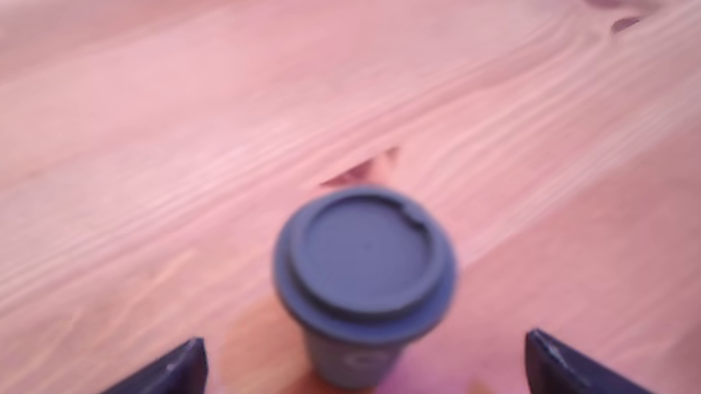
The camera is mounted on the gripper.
> Tell me the width of the cup in the real world. Give it in millimeters. Leave out the unit.
34
> What's the depth of the cup in this frame (millimeters)? Leave out the unit.
116
